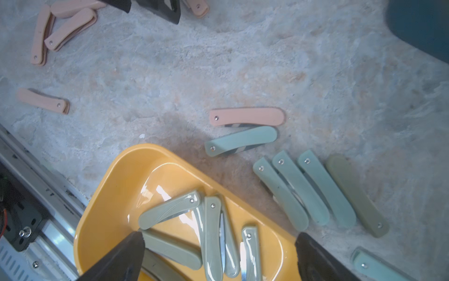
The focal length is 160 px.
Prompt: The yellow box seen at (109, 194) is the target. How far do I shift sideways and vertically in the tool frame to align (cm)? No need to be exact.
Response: left 13 / down 4

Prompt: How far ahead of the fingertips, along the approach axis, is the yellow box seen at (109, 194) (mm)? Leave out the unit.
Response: 83

